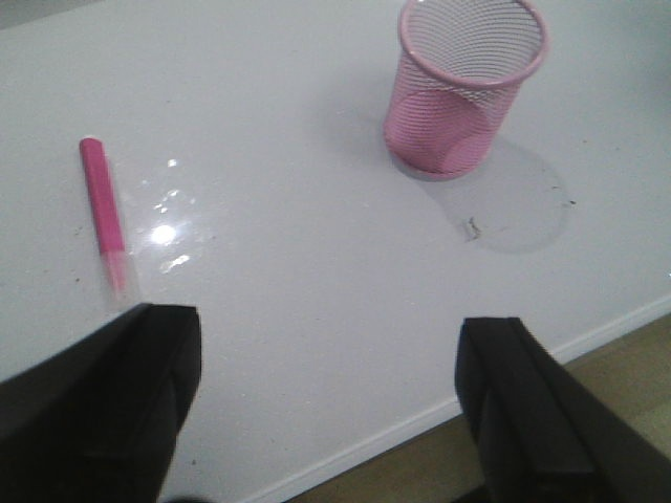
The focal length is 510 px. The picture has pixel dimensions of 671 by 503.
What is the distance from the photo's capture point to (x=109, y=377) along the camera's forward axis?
8.7 cm

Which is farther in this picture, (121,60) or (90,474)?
(121,60)

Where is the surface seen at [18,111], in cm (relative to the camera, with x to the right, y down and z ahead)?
(-23.8, -8.7, 38.8)

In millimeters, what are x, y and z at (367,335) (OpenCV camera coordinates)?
(19, 66, 317)

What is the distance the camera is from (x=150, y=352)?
0.310 feet

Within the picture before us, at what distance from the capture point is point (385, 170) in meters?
0.37

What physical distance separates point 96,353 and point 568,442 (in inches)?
2.97

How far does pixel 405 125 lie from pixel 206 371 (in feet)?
0.66

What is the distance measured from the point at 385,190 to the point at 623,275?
0.545 feet

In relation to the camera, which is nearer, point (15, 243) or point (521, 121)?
point (15, 243)

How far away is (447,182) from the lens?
1.212 ft

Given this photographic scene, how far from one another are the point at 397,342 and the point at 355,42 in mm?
254

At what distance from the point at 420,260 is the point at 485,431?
252mm

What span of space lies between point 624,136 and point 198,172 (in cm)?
31.9

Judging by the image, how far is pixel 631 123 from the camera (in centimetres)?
40.0

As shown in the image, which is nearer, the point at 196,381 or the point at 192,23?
the point at 196,381

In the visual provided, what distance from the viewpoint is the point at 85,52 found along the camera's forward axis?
1.367 feet

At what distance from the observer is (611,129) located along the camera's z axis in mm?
396

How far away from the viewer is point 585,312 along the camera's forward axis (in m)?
0.33

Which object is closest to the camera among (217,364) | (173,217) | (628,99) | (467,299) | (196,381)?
(196,381)

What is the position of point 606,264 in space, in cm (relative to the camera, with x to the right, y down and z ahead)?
(17.9, 2.4, 34.4)

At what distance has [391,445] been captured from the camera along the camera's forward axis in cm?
28.8

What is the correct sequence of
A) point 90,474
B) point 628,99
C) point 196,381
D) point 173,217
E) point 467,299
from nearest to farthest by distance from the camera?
point 90,474 < point 196,381 < point 467,299 < point 173,217 < point 628,99
